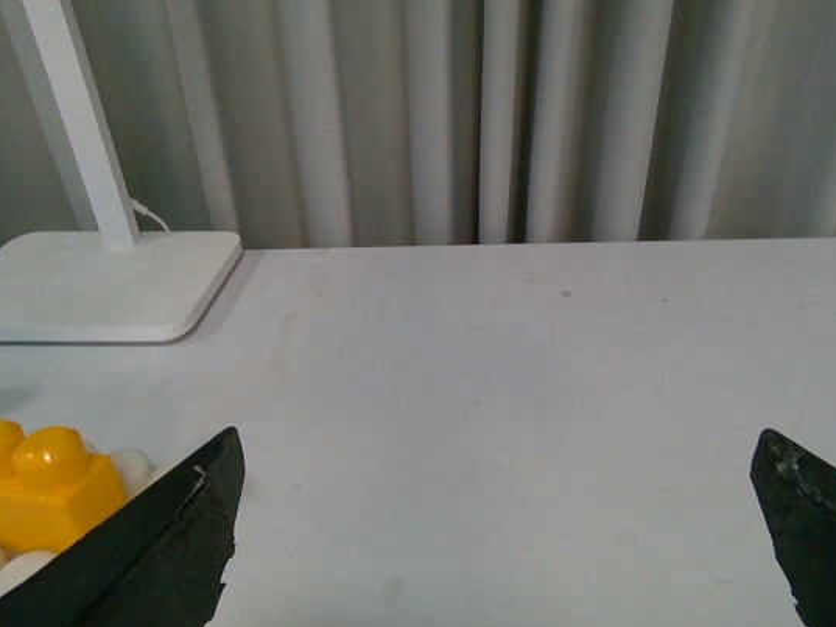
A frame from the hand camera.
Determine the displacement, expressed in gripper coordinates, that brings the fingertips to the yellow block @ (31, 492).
left: 16.9 centimetres, down: 11.8 centimetres, forward: 9.8 centimetres
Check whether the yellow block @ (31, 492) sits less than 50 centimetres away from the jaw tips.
yes
